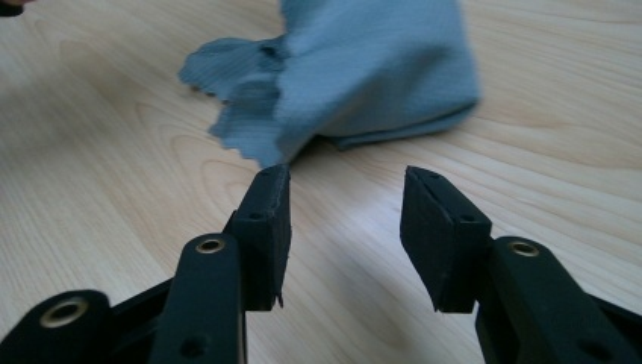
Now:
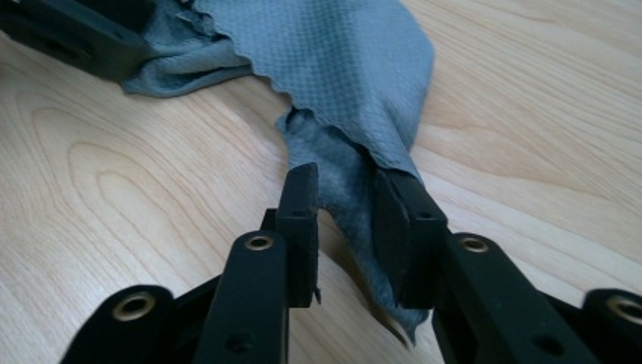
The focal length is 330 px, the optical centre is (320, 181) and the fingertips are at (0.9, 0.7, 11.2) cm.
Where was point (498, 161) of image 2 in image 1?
[598, 154]
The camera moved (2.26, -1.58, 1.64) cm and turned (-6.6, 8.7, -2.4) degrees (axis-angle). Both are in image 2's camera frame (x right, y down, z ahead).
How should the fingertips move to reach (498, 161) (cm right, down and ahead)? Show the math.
In image 1: (598, 154)
Lens distortion: small
Without the rotation = (598, 154) rotated by (6.6, -8.7, 2.4) degrees = (526, 130)
Shift in y = 130 − 161 = -31 px
Pixels from centre = 130 − 181 = -51 px
Depth = (focal length × move down − pixels from centre × move ahead) ÷ shift = (330 × (-1.58) − (-51) × 1.64) ÷ (-31) = (-521.4 − (-83.64)) ÷ (-31) = -437.76 ÷ (-31) = 14.1 cm
Right of the camera = (x − centre x) × depth ÷ focal length = (498 − 320) × 14.1 ÷ 330 = 7.6 cm
Down from the camera = (y − centre y) × depth ÷ focal length = (161 − 181) × 14.1 ÷ 330 = -0.9 cm
From the fingertips = (right, down, depth) − fingertips = (7.6, -0.9, 14.1) − (0.9, 0.7, 11.2) = (6.7, -1.6, 2.9) cm
If I closed now, would that point be between the fingertips? no
